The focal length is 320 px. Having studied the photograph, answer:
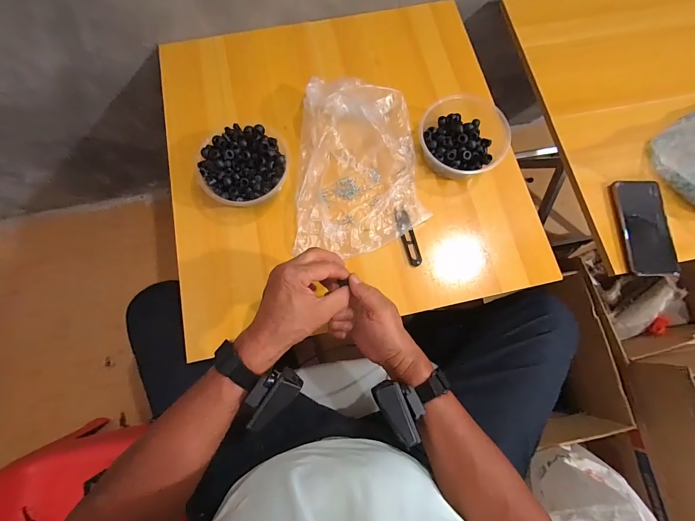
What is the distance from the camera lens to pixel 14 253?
3.477 feet

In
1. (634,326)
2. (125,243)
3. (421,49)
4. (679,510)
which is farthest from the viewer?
(125,243)

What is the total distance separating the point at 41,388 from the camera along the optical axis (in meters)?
0.86

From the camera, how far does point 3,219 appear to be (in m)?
1.08

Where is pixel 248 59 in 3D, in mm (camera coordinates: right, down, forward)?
(-189, -382, 608)

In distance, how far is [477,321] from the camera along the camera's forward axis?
557 mm

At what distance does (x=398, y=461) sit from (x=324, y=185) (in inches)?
16.13

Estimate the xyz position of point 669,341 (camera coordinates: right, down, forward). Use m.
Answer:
(0.822, 0.208, 0.816)

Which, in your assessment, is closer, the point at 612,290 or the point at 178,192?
the point at 178,192

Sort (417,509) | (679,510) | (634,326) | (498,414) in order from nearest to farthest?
(417,509), (498,414), (679,510), (634,326)

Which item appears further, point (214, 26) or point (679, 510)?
point (679, 510)

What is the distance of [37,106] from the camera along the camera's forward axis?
0.72 meters

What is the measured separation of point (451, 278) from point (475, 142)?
231mm

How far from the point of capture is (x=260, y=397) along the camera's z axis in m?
0.34

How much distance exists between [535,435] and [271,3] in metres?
0.87

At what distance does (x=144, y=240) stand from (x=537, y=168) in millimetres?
1328

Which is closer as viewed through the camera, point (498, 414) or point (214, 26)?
point (498, 414)

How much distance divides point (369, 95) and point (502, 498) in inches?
22.27

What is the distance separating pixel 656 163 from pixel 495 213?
0.31 m

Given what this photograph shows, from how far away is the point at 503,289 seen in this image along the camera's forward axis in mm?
507

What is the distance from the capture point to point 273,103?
58.7 centimetres

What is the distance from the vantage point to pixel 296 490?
0.29 metres

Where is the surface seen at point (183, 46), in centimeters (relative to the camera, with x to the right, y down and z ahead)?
(-31.0, -40.3, 60.3)
